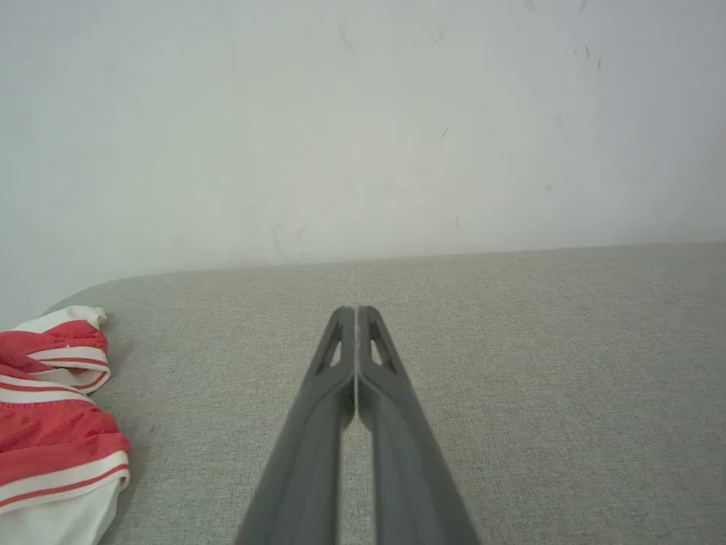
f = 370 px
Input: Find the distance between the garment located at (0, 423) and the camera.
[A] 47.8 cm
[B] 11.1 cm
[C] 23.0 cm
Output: C
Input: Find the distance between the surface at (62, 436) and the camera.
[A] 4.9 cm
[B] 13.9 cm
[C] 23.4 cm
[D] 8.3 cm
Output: C
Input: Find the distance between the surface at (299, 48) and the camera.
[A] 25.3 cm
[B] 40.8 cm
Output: B
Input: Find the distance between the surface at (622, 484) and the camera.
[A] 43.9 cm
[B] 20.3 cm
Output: B
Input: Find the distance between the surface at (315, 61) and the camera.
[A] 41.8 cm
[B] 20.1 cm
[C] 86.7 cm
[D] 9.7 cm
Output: A
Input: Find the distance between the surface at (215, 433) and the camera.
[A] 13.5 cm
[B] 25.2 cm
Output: B
